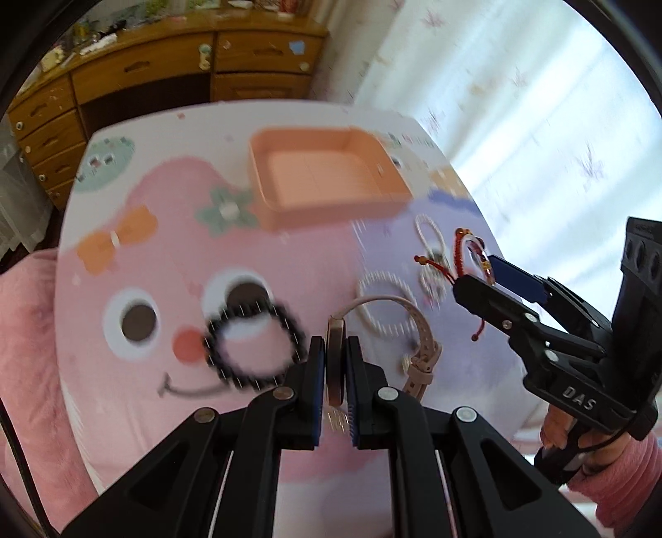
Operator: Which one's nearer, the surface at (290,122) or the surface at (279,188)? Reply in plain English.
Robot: Weighing the surface at (290,122) against the surface at (279,188) for camera distance, the nearer is the surface at (279,188).
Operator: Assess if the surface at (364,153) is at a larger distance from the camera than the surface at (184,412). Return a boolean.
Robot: true
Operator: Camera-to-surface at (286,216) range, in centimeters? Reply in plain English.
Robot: The camera's distance to the surface at (286,216) comes out to 24.1cm.
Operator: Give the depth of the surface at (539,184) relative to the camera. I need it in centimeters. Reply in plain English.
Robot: The camera's distance to the surface at (539,184) comes out to 28.3cm.
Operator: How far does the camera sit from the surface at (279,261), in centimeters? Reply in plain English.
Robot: From where the picture was taken, the surface at (279,261) is about 25.6cm away.
